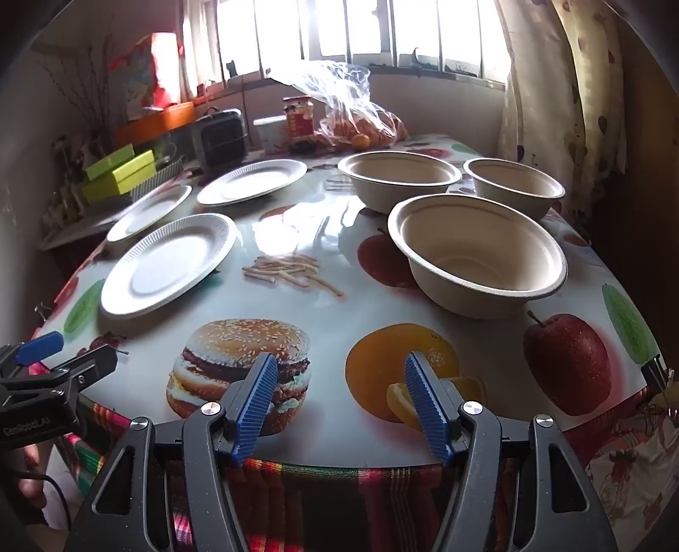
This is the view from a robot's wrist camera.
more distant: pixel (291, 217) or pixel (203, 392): Pixel (291, 217)
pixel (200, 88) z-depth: 63.1cm
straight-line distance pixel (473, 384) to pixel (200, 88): 108.0cm
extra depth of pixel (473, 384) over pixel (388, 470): 2.5cm
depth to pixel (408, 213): 18.4cm
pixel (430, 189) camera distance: 20.3cm
